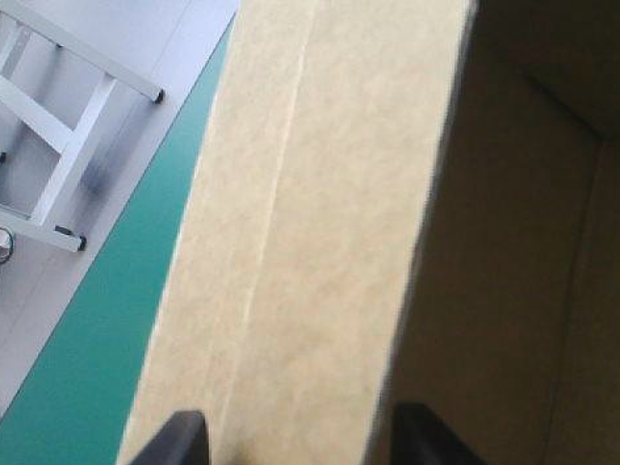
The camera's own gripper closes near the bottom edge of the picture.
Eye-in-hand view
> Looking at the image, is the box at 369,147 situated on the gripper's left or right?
Easy: right.
